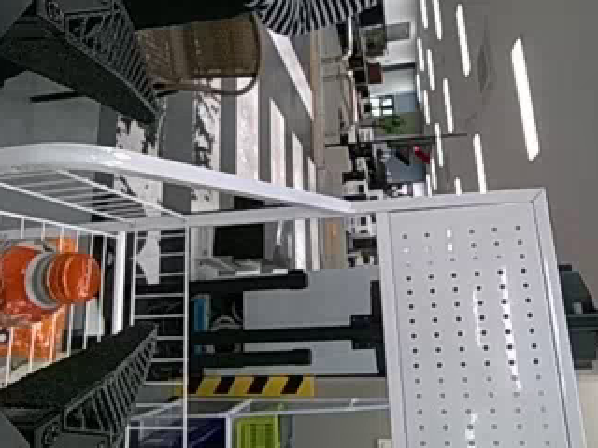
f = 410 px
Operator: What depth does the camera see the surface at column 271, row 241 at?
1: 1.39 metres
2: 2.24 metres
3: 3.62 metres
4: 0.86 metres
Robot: 2: 2.24 metres
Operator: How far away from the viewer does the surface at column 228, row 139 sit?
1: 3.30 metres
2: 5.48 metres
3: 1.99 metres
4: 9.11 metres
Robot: 1: 3.30 metres
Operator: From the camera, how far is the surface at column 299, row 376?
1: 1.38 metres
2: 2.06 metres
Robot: 2: 2.06 metres
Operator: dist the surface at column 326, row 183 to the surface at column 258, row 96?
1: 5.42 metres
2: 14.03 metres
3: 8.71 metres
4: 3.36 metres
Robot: 4: 3.36 metres
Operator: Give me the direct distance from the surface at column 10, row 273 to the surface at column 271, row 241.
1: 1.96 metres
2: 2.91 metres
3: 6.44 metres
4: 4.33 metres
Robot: 1: 1.96 metres
